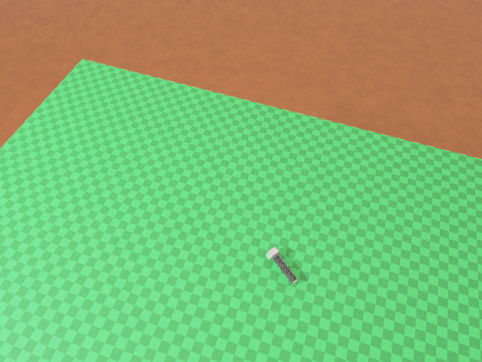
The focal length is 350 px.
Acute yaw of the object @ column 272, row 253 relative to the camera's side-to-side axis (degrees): 56
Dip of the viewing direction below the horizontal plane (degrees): 57
